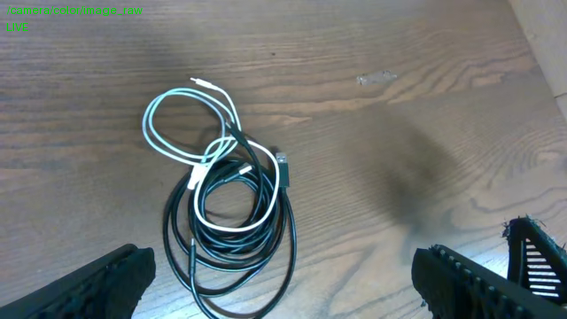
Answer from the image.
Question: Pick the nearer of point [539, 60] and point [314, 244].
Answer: point [314, 244]

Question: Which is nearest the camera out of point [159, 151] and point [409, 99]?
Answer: point [159, 151]

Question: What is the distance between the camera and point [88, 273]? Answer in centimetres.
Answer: 7.1

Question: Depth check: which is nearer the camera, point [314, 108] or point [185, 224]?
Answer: point [185, 224]

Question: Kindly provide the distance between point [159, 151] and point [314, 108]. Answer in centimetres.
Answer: 19.9

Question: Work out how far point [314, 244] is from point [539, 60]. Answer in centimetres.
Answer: 71.5

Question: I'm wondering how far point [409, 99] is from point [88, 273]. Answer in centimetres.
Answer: 47.7

